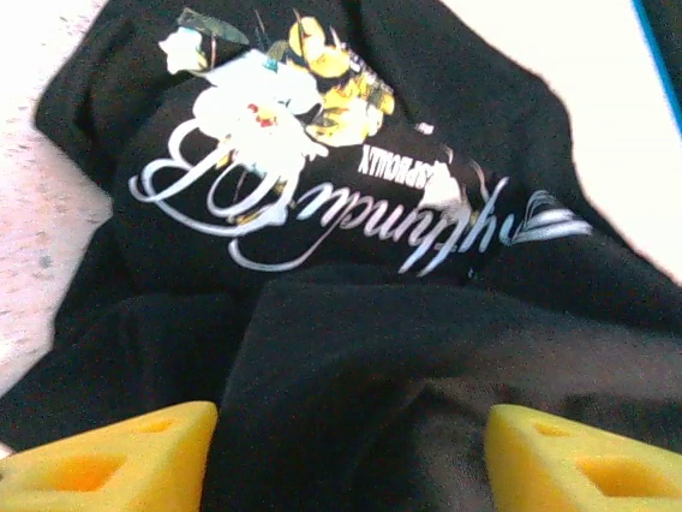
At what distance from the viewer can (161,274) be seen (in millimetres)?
195

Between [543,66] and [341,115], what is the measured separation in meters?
0.35

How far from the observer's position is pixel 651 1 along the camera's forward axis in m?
0.67

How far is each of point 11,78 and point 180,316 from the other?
0.14m

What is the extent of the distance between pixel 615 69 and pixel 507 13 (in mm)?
193

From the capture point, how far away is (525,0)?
19.04 inches

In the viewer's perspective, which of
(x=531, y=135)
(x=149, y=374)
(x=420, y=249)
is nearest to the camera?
(x=149, y=374)

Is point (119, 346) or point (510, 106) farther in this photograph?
point (510, 106)

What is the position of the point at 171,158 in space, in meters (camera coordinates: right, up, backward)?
(-0.066, 0.038, -0.182)

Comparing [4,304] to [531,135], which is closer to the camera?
[4,304]

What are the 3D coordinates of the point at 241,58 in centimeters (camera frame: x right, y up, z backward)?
(-4.4, 8.8, -20.7)

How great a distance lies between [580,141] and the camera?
1.521ft

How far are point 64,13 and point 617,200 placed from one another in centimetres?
48.7

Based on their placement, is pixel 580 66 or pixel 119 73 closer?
pixel 119 73

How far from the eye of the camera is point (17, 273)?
19.4 centimetres

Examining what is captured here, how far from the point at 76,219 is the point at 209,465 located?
16.5 centimetres

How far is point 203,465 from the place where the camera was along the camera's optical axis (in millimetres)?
87

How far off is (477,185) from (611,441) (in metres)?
0.18

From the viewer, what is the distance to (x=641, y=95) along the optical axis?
573mm

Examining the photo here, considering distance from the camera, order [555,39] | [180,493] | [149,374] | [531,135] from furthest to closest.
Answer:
[555,39] > [531,135] > [149,374] > [180,493]

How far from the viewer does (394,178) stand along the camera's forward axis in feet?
0.72

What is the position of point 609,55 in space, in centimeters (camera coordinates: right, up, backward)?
(32.5, 24.2, -55.7)

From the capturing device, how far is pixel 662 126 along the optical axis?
57.9 centimetres
